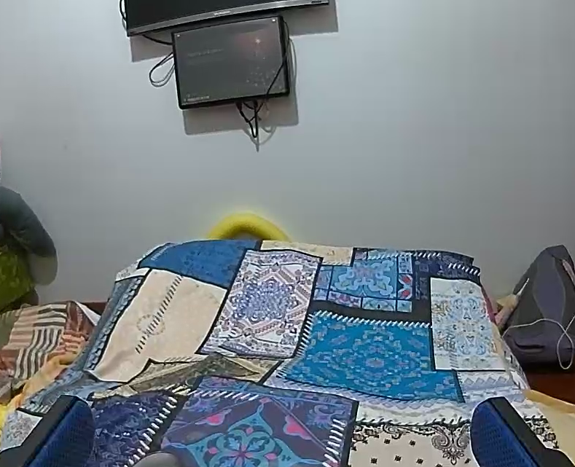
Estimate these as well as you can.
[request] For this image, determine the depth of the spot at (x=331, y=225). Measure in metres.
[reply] 1.674
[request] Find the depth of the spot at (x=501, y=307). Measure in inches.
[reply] 61.0
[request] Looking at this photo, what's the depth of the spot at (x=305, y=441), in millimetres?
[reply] 424
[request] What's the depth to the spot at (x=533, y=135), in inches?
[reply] 58.6
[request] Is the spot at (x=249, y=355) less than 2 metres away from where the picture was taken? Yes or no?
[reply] yes
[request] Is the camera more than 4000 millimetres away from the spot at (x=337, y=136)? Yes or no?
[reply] no
